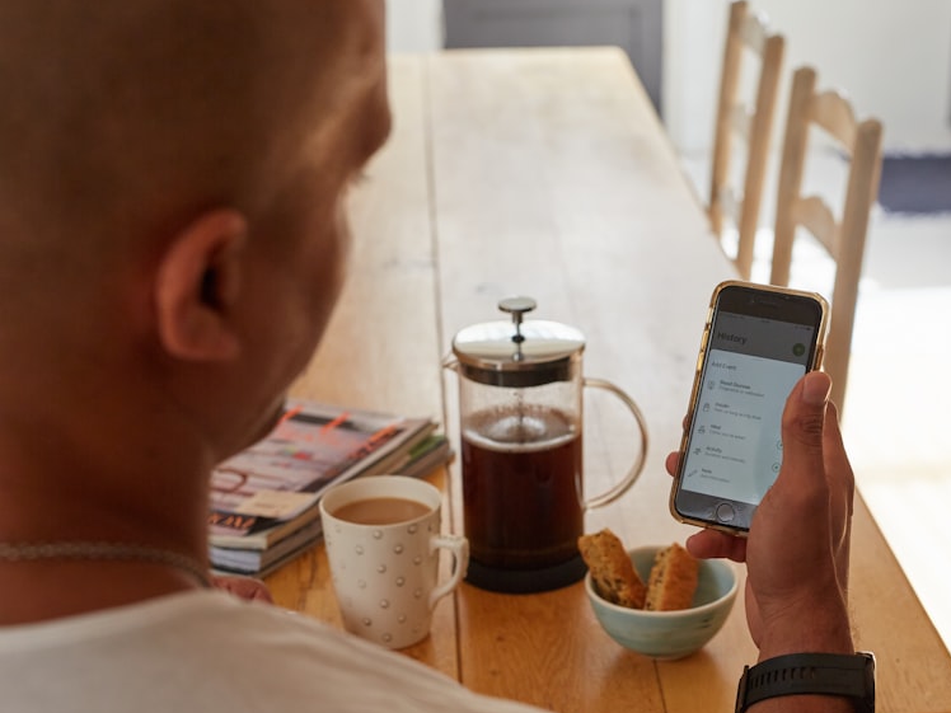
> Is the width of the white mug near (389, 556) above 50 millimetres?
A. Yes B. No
A
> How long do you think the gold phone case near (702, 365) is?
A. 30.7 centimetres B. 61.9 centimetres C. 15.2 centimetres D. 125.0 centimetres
C
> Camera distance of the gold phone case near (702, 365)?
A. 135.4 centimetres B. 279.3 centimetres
A
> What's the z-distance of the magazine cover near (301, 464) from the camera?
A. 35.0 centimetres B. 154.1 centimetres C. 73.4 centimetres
B
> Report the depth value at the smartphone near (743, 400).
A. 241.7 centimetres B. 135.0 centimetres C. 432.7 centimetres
B
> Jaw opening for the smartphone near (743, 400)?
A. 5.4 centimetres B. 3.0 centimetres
A
